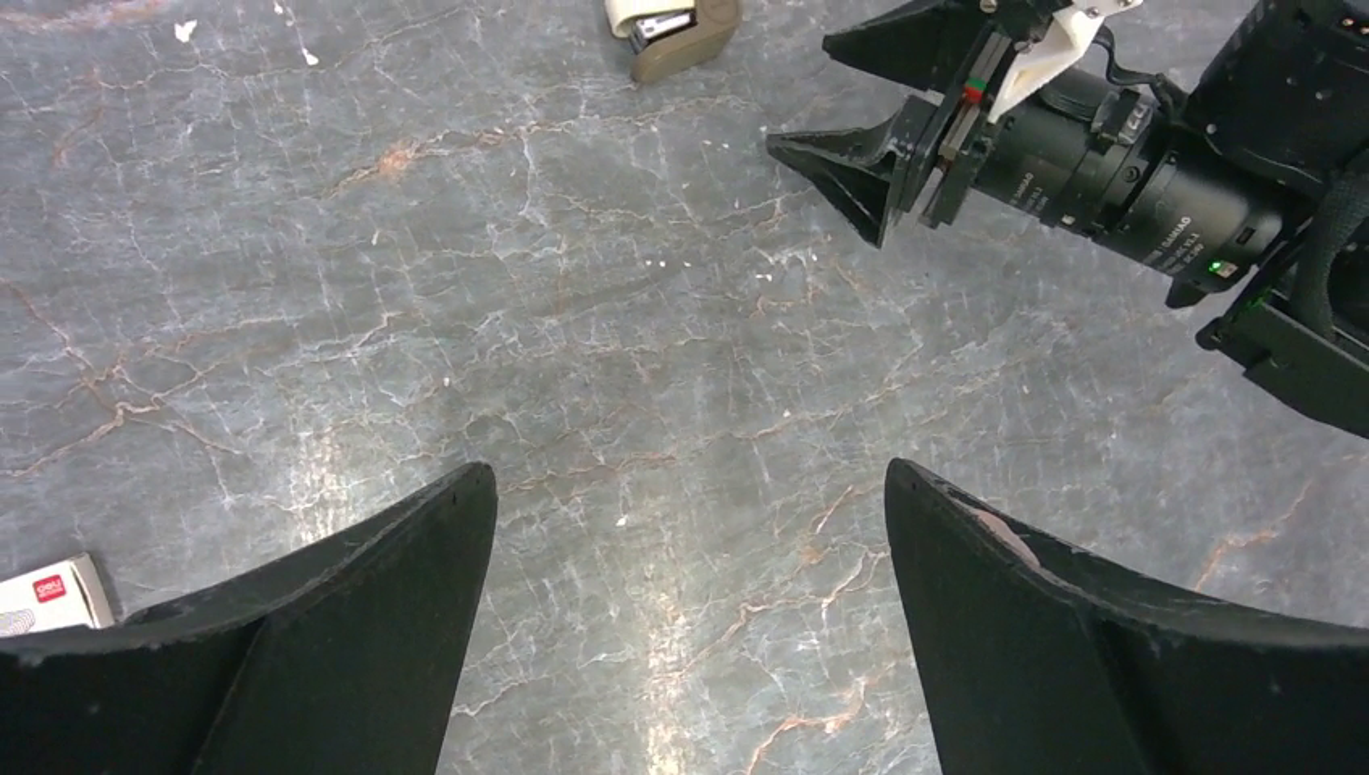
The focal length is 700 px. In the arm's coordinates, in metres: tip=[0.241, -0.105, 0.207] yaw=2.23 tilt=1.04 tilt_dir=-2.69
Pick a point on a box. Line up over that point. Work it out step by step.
Box: pixel (54, 598)
Where the gripper would land: (554, 477)
Offset right in the image ~ -0.184 m
Offset up in the image ~ -0.042 m
Image right, in the arm's axes = (cos(yaw), sin(yaw)) = (cos(2.23), sin(2.23)) = (-0.612, 0.790)
Image up, in the arm's axes = (-sin(yaw), cos(yaw)) = (-0.790, -0.612)
Move = offset right * image right + offset up * image up = -0.184 * (-0.612, 0.790) + (-0.042) * (-0.790, -0.612) = (0.146, -0.120) m
New position = tip + move = (0.241, -0.105) + (0.146, -0.120) = (0.387, -0.225) m
Length of the move = sqrt(0.146**2 + (-0.120)**2) = 0.189 m
Lined up already (within 0.02 m)? 0.189 >= 0.02, so no
